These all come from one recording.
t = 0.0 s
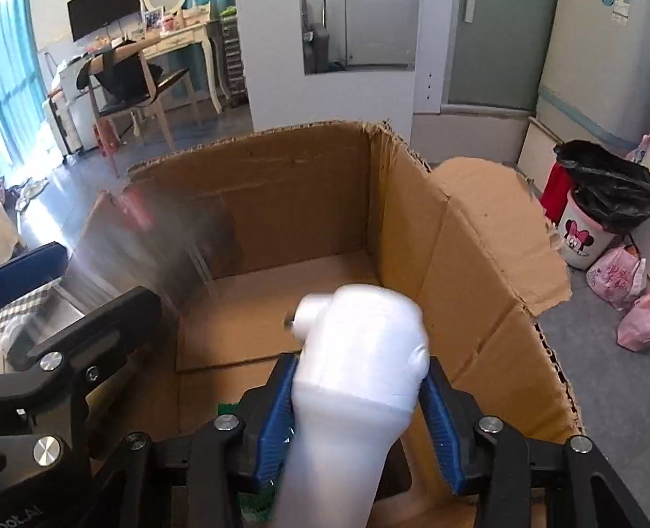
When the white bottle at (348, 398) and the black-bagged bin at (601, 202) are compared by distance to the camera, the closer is the white bottle.
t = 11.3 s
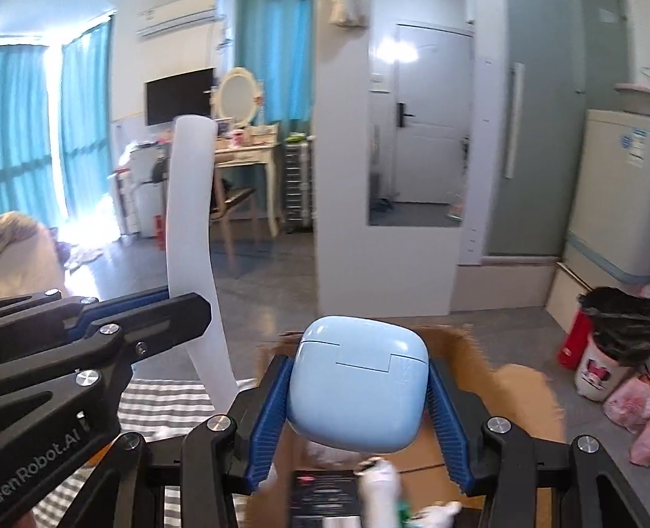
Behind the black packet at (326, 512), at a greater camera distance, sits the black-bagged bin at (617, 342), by 43 cm.
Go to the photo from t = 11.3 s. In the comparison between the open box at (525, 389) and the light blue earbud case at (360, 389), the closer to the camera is the light blue earbud case.
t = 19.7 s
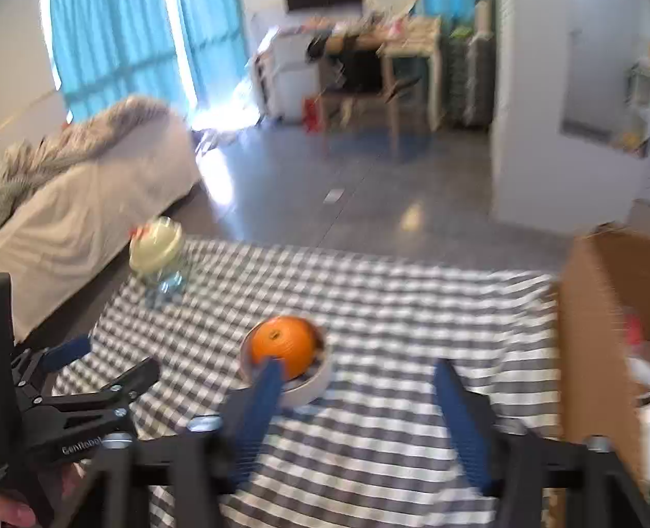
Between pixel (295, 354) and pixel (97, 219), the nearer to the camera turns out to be pixel (295, 354).
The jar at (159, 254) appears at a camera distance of 36 cm.
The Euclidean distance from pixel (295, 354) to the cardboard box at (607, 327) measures 23 cm.
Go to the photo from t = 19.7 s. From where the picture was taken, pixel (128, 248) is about 150 cm away.
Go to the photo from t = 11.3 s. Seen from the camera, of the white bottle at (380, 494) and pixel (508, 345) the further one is pixel (508, 345).
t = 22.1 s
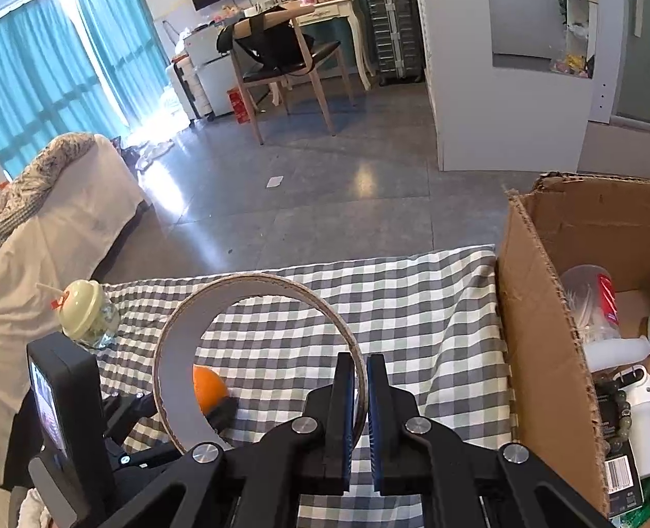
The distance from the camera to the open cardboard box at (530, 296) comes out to 16 cm.
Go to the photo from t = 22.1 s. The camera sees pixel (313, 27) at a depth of 174 cm.
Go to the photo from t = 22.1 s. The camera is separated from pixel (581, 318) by 19 cm.
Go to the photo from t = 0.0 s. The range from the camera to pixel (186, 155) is 23 cm.
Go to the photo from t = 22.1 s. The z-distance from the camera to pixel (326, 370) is 24 cm.
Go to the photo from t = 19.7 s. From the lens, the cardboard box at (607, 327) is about 14 cm away.
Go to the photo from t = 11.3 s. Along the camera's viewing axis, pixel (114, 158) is 267 cm out.
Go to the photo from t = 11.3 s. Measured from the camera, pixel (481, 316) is 139 cm away.
